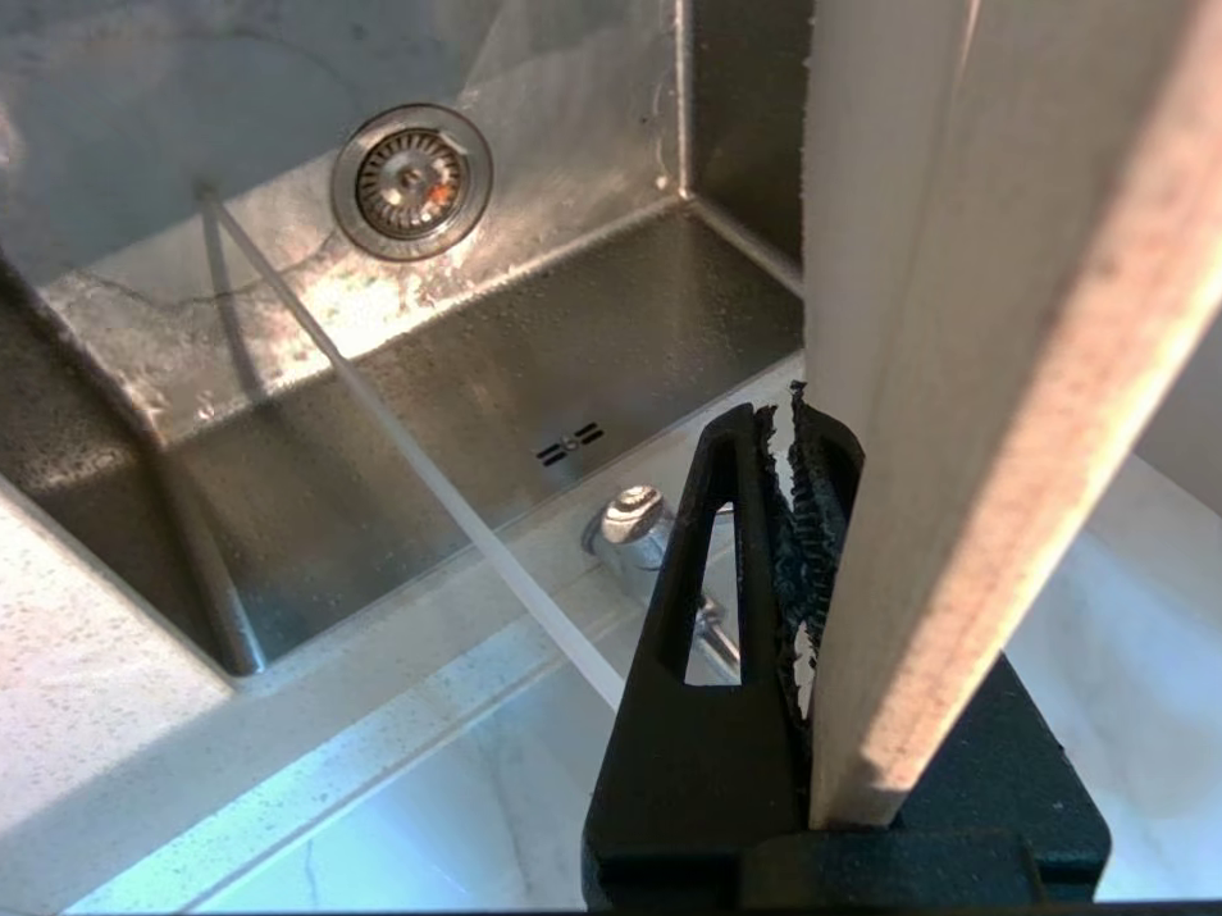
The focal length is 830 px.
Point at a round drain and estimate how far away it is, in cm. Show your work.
Location: (413, 164)
Opposite edges: (332, 182), (489, 182)
Apparent size = 489 - 332 = 157 px
Physical size: about 11.3 cm
Distance = focal length * physical size / apparent size = 830 * 11.3 / 157 = 59.7 cm
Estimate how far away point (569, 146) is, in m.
0.643
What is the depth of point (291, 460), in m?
0.583
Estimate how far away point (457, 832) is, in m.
0.535
